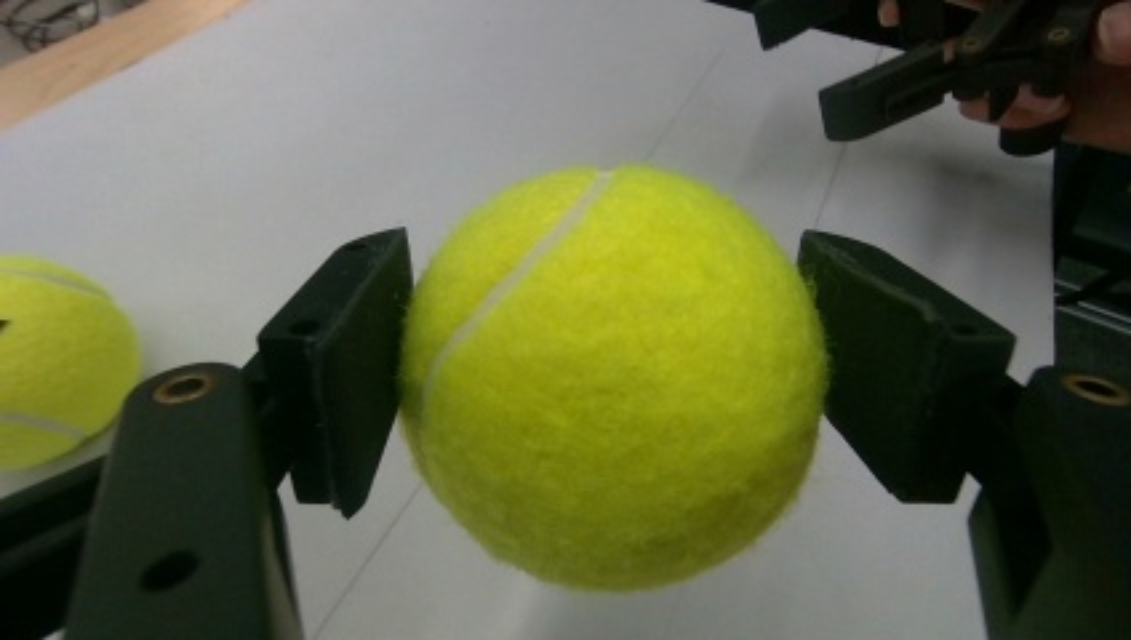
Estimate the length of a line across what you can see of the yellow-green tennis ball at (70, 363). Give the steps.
Physical span ≈ 5.7 cm
Edges: (70, 270), (70, 449)
Apparent span = 449 - 270 = 179 px
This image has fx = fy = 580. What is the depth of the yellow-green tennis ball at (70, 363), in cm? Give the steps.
Depth = focal length * physical span / apparent span = 580 * 5.7 / 179 = 18.5 cm
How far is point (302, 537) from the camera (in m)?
0.19
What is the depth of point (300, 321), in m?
0.08
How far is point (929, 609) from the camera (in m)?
0.18
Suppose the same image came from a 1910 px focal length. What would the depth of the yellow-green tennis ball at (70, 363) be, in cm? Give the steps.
Depth = focal length * physical span / apparent span = 1910 * 5.7 / 179 = 60.8 cm
